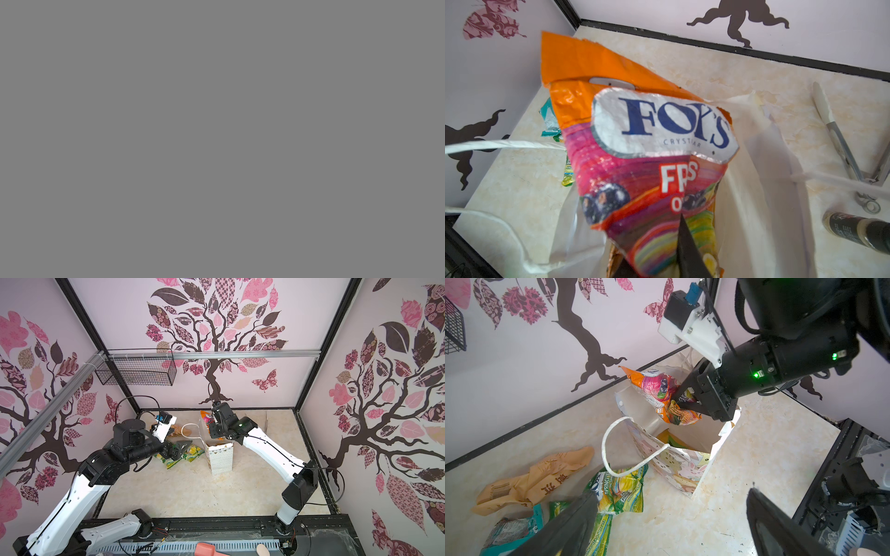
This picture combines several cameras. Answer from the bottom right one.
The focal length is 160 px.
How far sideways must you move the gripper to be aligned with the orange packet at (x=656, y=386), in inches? left by 0.7 in
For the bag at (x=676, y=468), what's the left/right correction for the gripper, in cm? right by 1.5 cm
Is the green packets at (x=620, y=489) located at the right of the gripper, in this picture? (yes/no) no
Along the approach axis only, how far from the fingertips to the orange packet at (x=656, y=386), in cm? roughly 16.1 cm
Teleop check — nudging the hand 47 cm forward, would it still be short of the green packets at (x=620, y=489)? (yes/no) no
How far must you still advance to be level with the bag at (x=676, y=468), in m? roughly 0.156 m
